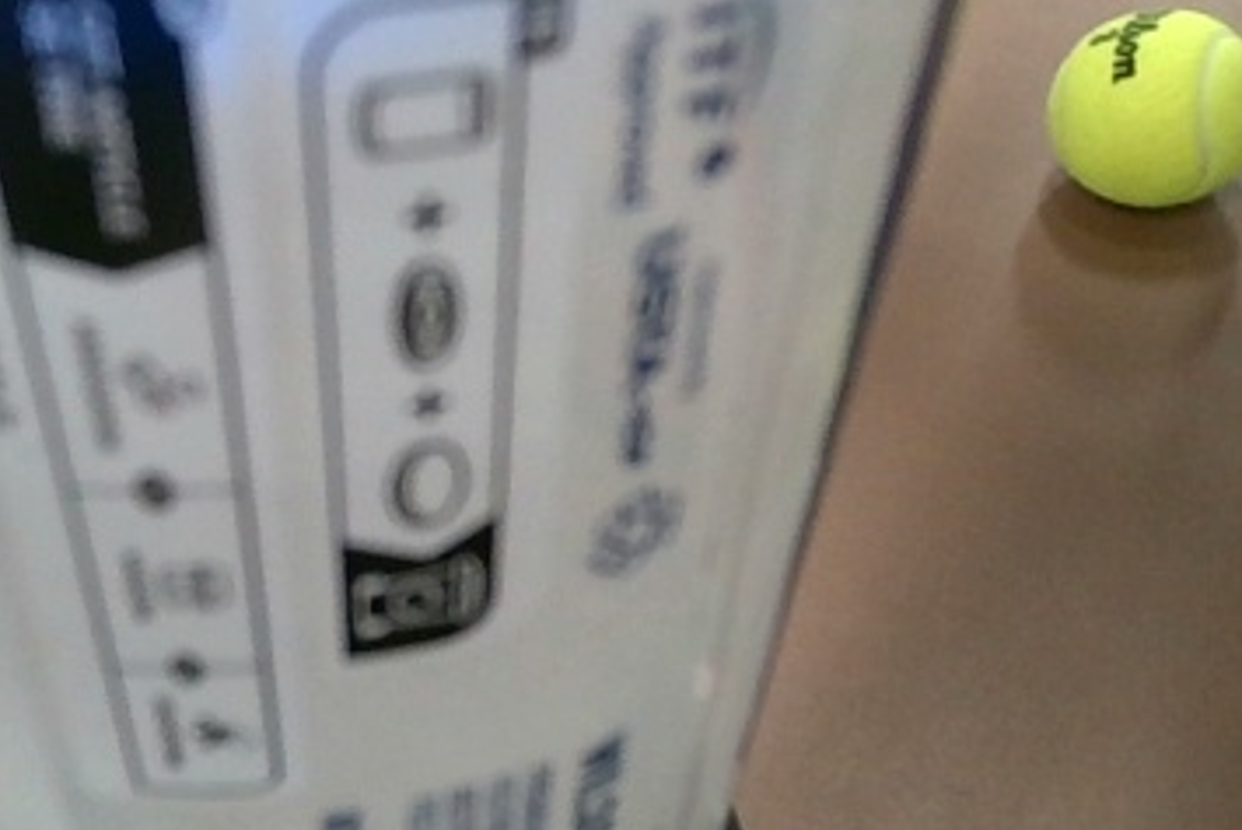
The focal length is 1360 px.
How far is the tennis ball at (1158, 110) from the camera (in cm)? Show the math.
Real size ≈ 6.7 cm
Edges: (1158, 12), (1158, 208)
Apparent size = 208 - 12 = 196 px
Depth = focal length · real size / apparent size = 1360 · 6.7 / 196 = 46.5 cm
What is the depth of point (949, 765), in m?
0.354
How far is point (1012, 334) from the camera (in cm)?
45.6
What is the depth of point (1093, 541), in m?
0.393
